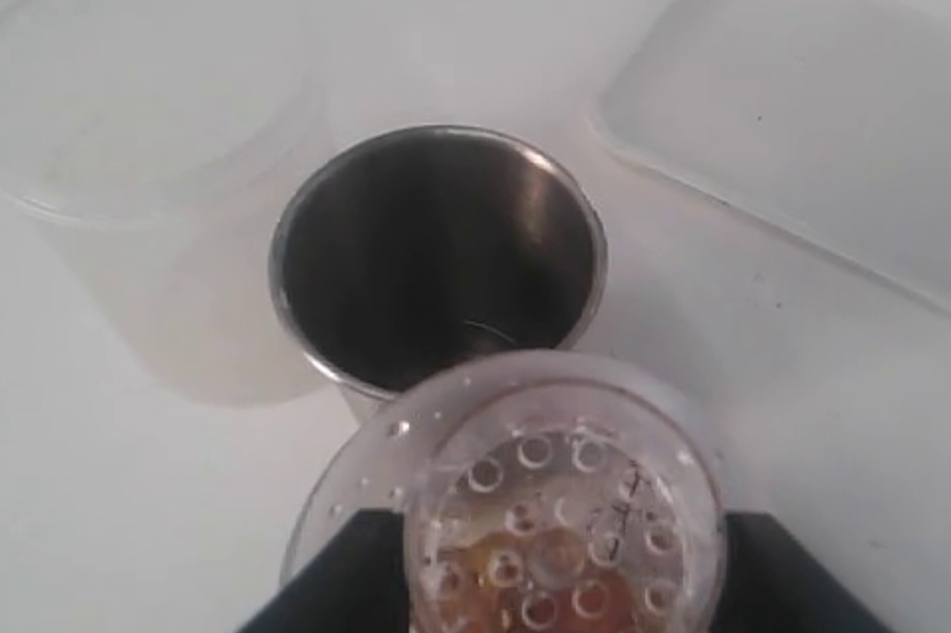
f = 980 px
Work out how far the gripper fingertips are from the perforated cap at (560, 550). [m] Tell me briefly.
That's about 0.015 m.

